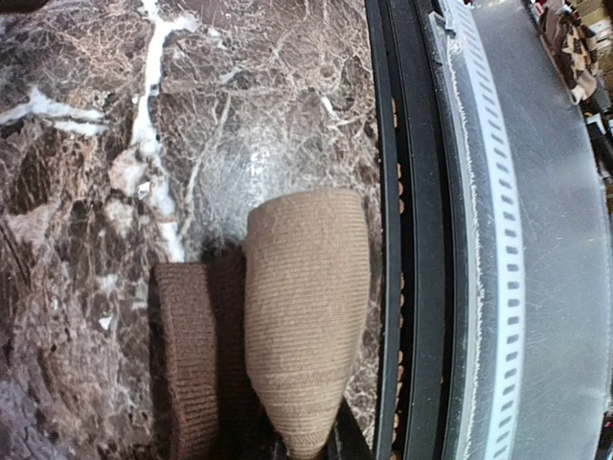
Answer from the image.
Given pixel 211,172 and pixel 193,430, the farther one from the lens is pixel 211,172.
Given pixel 476,355 and pixel 272,155, the farther one from the lens is pixel 476,355.
Given pixel 159,291 and pixel 367,172, the farther one from the lens is pixel 367,172.
